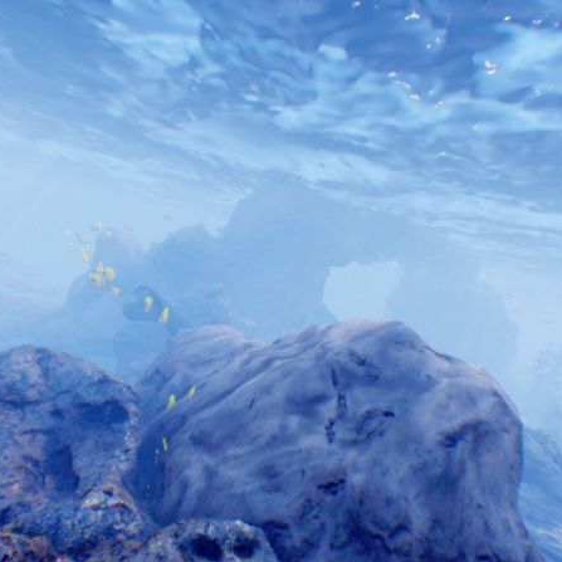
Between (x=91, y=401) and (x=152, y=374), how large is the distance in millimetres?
3392

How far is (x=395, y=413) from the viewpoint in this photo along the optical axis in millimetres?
4709

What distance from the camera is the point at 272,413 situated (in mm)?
5129

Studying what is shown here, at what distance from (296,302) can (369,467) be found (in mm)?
25148

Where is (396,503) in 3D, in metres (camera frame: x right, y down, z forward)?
(1.04, 2.04, 3.81)

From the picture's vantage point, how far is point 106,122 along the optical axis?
909 inches

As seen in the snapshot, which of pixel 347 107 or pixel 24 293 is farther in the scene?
pixel 24 293

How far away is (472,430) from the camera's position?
167 inches

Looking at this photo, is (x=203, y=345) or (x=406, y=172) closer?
(x=203, y=345)

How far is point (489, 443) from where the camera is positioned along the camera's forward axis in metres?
4.18

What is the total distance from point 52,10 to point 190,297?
13.9m

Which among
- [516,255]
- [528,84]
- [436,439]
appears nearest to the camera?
[436,439]

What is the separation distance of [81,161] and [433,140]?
3326 cm

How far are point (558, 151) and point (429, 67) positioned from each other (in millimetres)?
6628

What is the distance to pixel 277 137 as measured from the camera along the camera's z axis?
19497mm

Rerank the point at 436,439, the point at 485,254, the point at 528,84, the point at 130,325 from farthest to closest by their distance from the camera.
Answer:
the point at 485,254 → the point at 130,325 → the point at 528,84 → the point at 436,439

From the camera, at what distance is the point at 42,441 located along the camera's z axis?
18.6ft

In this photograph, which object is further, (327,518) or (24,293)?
(24,293)

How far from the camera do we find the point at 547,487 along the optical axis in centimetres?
1253

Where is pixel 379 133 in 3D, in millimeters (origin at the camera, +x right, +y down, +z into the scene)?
(3843, -5919, 16647)

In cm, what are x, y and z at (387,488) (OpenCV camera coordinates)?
(99, 196, 392)

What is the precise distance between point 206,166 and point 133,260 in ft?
27.7

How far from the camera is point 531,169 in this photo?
17.0 meters
